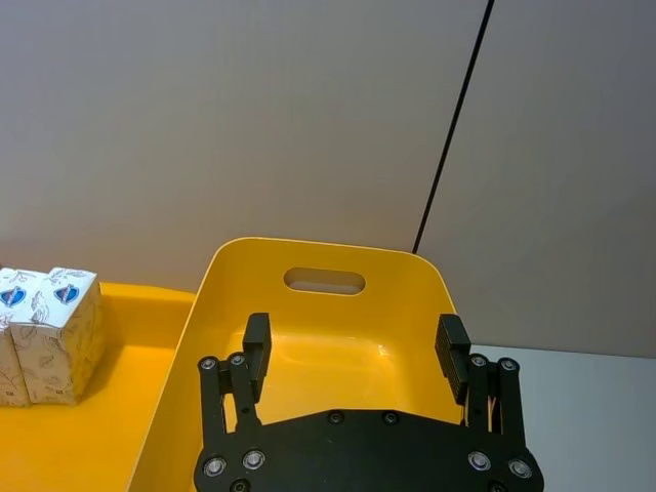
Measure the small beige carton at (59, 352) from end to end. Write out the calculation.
Actual size ≈ 10.9 cm
Opposite edges: (51, 271), (64, 402)
Size in pixels = √((64 - 51)² + (402 - 271)²) = 132 px
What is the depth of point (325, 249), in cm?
37.9
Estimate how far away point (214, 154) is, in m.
0.32
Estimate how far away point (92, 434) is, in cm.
32.2
